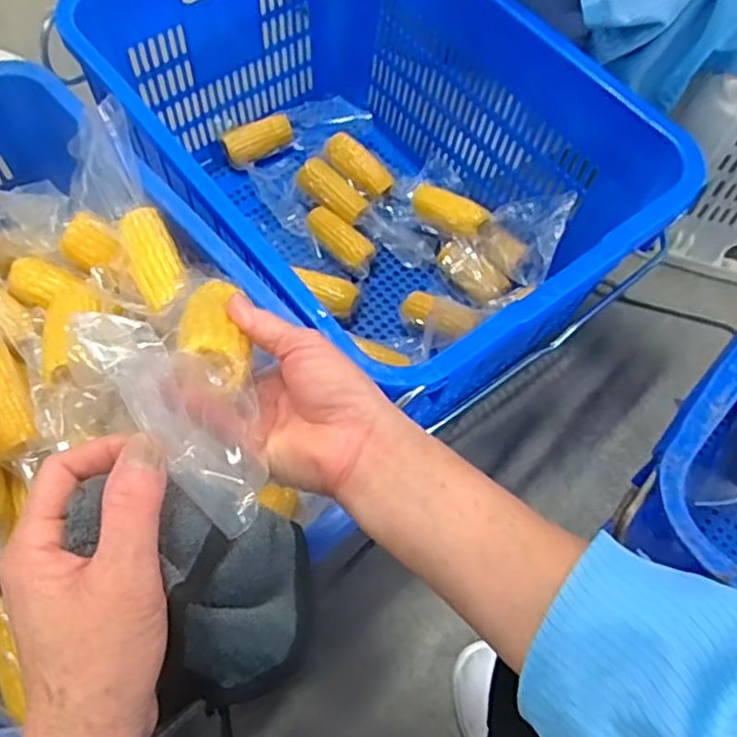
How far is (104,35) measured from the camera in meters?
0.780

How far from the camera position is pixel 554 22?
791 mm

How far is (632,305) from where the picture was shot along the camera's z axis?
97.8 cm

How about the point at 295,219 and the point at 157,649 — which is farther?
the point at 295,219

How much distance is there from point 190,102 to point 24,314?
0.457 m

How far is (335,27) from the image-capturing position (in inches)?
39.27

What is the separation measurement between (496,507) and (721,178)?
76.3 centimetres

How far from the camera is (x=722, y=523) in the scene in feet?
2.757

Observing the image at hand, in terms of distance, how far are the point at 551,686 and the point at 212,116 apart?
2.906ft

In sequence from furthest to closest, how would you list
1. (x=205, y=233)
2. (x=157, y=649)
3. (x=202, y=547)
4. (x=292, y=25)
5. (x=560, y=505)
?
(x=292, y=25) > (x=560, y=505) > (x=205, y=233) > (x=202, y=547) > (x=157, y=649)

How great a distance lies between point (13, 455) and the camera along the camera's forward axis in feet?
1.823

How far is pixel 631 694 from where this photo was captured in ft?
0.935

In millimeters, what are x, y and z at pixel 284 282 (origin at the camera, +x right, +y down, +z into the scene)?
(-75, -74, 606)

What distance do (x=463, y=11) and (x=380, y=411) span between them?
67.3 cm

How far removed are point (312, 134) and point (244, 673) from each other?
35.98 inches

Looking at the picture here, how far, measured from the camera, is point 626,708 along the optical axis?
0.286 meters

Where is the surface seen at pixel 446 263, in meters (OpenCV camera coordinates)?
(0.099, -0.133, 0.911)

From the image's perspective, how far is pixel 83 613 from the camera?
236mm

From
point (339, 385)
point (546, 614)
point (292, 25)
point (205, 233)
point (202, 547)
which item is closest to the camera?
point (202, 547)

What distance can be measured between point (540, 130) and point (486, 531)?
645mm

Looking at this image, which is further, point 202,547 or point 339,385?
point 339,385

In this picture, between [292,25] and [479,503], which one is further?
[292,25]

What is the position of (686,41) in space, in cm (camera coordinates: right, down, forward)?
(33.7, -34.6, 78.9)
